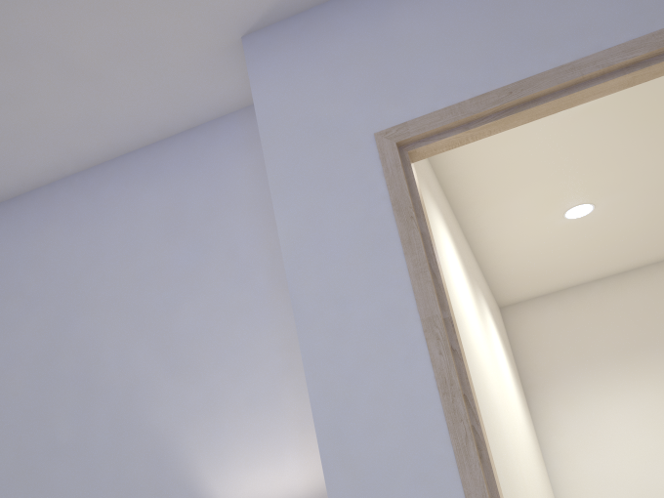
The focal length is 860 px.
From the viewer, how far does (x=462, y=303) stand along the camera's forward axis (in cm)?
276

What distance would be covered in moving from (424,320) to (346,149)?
50 cm

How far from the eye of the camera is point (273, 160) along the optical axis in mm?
2239

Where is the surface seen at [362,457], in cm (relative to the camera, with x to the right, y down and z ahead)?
(7, 46, 188)

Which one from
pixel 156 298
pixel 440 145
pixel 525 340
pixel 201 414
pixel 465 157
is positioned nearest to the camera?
pixel 440 145

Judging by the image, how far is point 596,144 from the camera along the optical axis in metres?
3.37

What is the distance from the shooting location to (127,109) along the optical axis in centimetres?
260

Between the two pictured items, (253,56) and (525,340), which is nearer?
(253,56)

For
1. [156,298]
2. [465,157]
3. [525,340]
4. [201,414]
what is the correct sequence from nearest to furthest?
1. [201,414]
2. [156,298]
3. [465,157]
4. [525,340]

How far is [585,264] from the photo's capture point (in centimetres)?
446

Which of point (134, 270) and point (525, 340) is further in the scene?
point (525, 340)

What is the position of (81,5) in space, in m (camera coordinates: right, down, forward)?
(-0.64, -0.62, 2.19)

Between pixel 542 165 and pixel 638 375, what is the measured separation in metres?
1.58

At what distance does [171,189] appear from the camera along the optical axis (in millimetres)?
2689

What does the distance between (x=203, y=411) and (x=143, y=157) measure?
34.8 inches

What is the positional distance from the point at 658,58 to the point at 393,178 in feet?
2.13

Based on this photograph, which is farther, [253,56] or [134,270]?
[134,270]

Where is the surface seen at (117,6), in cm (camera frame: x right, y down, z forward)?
(-55, -62, 222)

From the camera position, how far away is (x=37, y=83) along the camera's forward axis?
2415mm

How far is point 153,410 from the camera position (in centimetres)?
243

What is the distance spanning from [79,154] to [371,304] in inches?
49.2

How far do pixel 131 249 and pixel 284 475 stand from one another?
0.88 metres

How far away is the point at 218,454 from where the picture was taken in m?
2.31
